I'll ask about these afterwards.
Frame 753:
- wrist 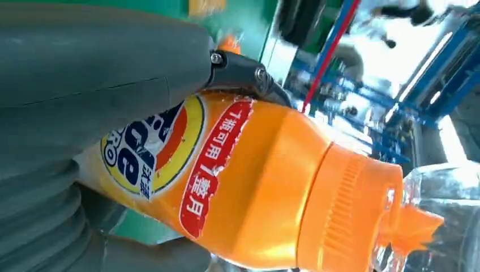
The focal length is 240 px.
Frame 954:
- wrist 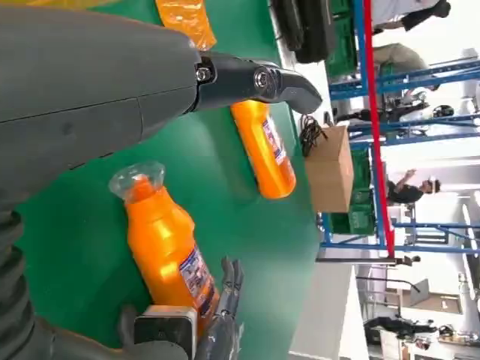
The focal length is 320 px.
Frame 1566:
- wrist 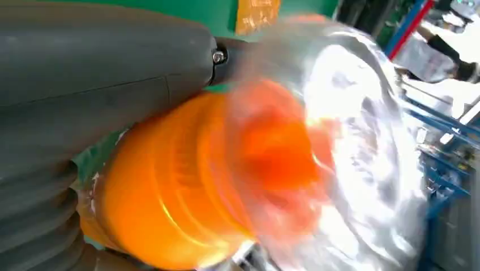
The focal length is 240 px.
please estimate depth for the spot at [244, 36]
Looks like 0.40 meters.
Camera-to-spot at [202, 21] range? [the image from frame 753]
Looks like 0.45 meters.
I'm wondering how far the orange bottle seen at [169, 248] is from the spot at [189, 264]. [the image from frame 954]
It's about 0.03 meters.
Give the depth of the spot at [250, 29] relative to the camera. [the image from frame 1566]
Estimated at 0.40 meters.
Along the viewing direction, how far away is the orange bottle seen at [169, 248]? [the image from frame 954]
Somewhere near 0.34 meters.
